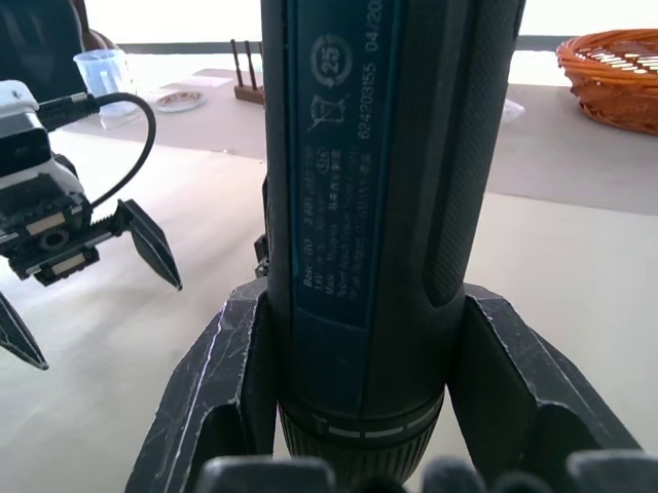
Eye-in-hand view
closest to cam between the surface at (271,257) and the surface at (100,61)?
the surface at (271,257)

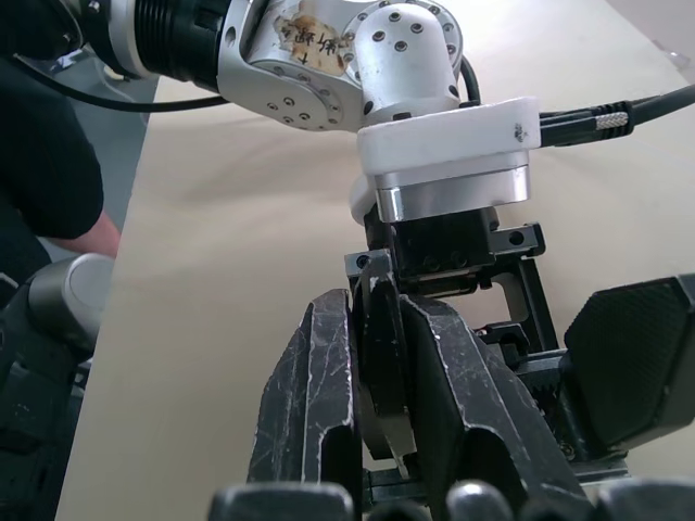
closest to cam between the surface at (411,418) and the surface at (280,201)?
the surface at (411,418)

